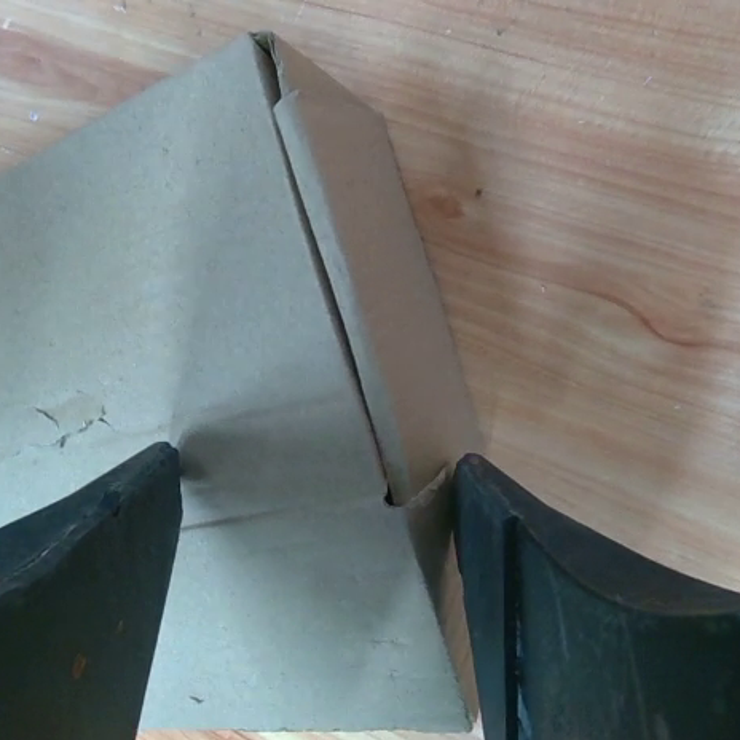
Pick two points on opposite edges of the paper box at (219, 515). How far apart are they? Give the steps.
True size ≈ 14.0 cm
Edge pixels: (41, 153), (324, 729)
Apparent size = √((324 - 41)² + (729 - 153)²) = 642 px
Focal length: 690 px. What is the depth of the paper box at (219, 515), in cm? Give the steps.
Distance from the camera = focal length · true size / apparent size = 690 · 14.0 / 642 = 15.0 cm
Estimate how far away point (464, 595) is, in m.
0.14
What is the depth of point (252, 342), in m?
0.14
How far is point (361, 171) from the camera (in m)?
0.15
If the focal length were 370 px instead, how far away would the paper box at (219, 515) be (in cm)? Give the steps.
Distance from the camera = focal length · true size / apparent size = 370 · 14.0 / 642 = 8.1 cm
